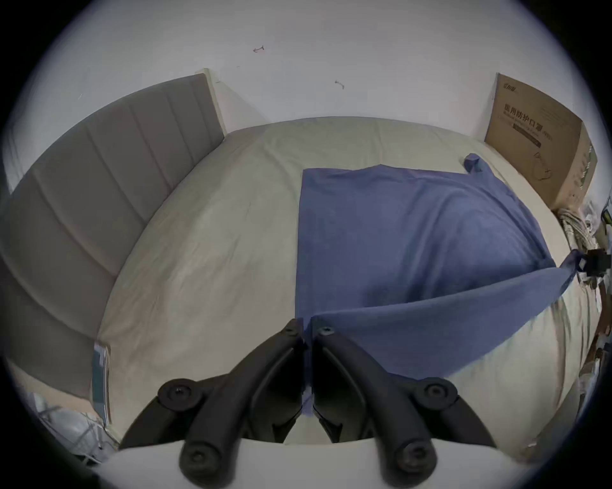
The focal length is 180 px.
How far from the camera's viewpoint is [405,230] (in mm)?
253

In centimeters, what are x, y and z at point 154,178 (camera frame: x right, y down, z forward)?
(-43.6, -19.3, 37.7)

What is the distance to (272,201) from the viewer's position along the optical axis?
1.083 feet

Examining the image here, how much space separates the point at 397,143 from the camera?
468mm

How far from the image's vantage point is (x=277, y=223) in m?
0.295

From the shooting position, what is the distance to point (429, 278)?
20.3 centimetres

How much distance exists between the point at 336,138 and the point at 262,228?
1.346ft

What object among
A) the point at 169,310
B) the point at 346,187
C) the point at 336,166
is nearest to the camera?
the point at 169,310

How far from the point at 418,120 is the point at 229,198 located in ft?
3.102

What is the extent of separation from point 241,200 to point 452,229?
0.402m

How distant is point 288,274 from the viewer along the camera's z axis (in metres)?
0.234

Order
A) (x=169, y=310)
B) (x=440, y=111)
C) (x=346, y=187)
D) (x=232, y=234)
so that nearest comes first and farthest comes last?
1. (x=169, y=310)
2. (x=232, y=234)
3. (x=346, y=187)
4. (x=440, y=111)

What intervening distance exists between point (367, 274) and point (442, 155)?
523mm

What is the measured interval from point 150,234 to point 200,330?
317 millimetres

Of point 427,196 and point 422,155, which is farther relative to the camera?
point 422,155

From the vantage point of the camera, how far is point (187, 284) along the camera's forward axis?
0.790 feet

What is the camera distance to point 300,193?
13.27 inches

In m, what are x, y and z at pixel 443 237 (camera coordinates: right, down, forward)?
(0.217, -0.012, 0.236)

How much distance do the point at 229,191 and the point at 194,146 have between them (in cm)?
38.0

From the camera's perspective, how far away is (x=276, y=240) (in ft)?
0.890

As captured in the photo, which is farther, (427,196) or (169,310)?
(427,196)

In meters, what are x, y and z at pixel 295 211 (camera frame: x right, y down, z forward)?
(-0.018, -0.059, 0.306)

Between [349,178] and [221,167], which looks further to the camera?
[221,167]
